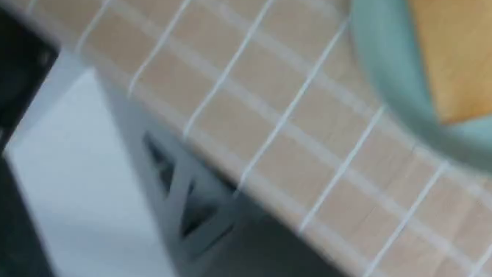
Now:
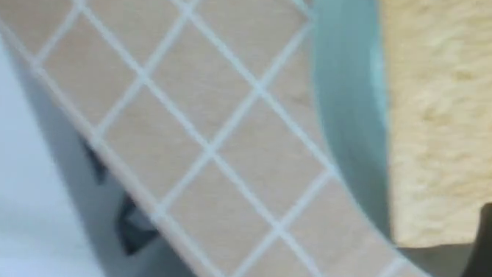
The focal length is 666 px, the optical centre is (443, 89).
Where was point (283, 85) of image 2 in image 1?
[332, 67]
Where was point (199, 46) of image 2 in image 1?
[268, 47]
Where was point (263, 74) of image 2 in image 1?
[317, 61]
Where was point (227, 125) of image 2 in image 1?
[291, 103]
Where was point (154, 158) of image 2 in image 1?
[231, 137]
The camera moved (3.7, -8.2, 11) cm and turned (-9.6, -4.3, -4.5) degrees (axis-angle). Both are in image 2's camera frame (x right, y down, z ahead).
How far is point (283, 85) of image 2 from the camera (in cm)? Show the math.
In image 1: (332, 67)
Lens distortion: small
Corrected for the turn = (332, 67) rotated by (9.6, 4.3, 4.5) degrees = (388, -52)
Shift in y = -52 - 85 = -137 px
Pixels from centre = -52 - 89 = -141 px
Depth = (focal length × move down - pixels from centre × move ahead) / shift = (666 × (-8.2) - (-141) × 11) / (-137) = (-5461.2 - (-1551)) / (-137) = -3910.2 / (-137) = 28.5 cm
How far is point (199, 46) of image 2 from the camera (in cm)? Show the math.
In image 1: (268, 47)
Lens distortion: small
Corrected for the turn = (268, 47) rotated by (9.6, 4.3, 4.5) degrees = (325, -78)
Shift in x = 325 - 199 = 126 px
Pixels from centre = 325 - 443 = -118 px
Depth = (focal length × move right - pixels from centre × move ahead) / shift = (666 × 3.7 - (-118) × 11) / 126 = (2464.2 - (-1298)) / 126 = 3762.2 / 126 = 29.9 cm
